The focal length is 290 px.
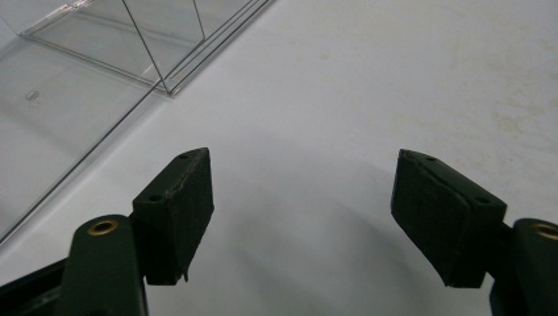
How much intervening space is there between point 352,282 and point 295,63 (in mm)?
128

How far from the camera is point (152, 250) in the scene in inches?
2.69

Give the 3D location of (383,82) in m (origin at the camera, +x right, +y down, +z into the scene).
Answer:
(0.060, -0.043, 0.163)

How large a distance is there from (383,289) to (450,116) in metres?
0.095

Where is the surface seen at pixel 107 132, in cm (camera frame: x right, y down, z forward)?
(-9.3, -1.4, 15.5)

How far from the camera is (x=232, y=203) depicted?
0.126m

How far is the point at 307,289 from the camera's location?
0.342 ft

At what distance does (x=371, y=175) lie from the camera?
12.9cm

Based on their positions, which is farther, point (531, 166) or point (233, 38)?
point (233, 38)

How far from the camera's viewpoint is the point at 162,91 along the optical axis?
0.562 feet

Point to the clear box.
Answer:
(99, 59)

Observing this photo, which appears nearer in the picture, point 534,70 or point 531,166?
point 531,166

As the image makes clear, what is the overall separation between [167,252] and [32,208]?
0.338 ft

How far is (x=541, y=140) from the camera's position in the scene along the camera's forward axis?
134mm

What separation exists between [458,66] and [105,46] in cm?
23.3

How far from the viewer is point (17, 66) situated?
19.6 centimetres

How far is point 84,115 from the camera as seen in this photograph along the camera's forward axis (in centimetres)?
16.4
